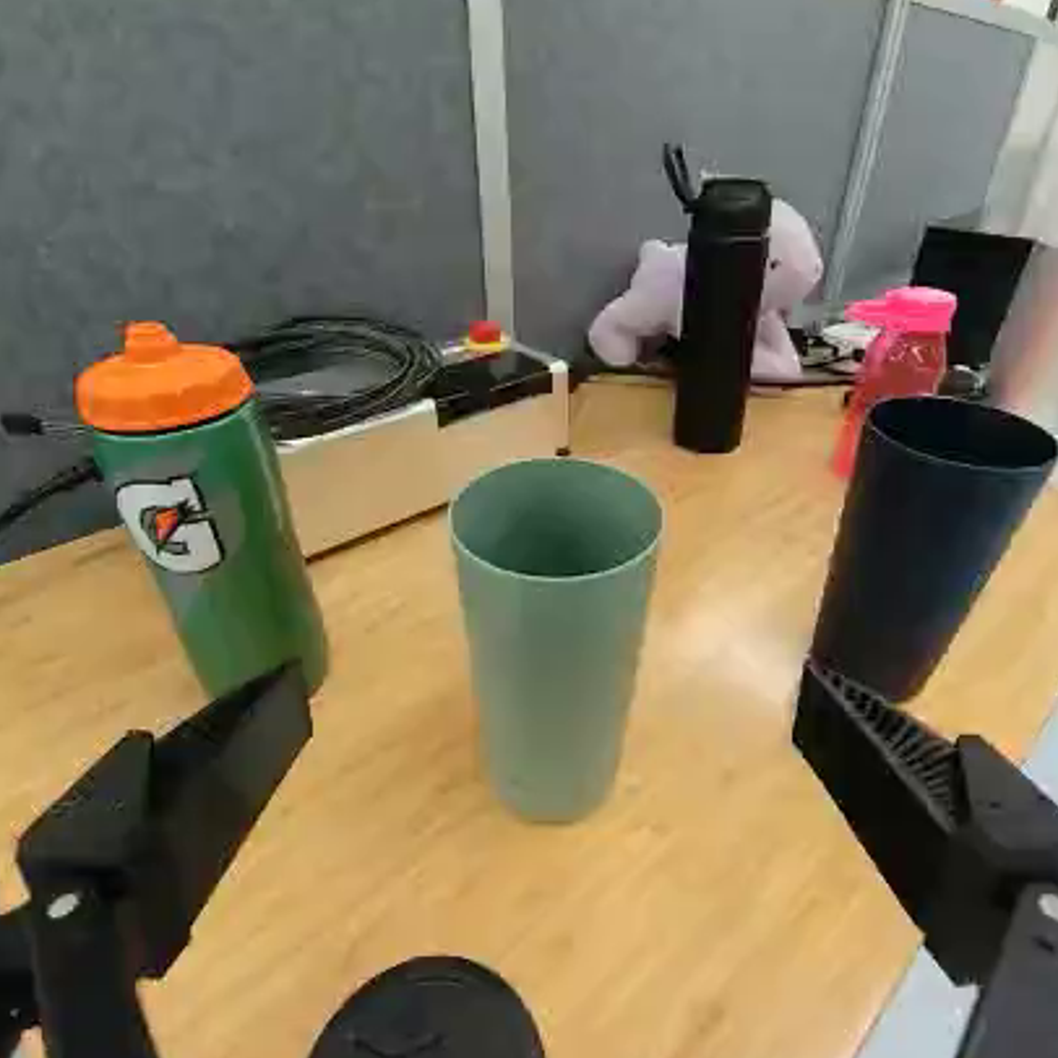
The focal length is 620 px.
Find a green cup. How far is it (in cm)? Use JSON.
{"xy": [553, 639], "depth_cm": 23.2}
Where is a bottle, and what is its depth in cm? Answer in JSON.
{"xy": [233, 545], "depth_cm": 30.0}
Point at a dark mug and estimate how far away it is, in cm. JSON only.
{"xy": [921, 545], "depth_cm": 31.1}
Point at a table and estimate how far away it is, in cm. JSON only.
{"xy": [663, 955], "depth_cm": 26.6}
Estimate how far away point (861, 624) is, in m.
0.355
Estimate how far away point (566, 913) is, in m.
0.280
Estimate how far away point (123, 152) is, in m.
0.457
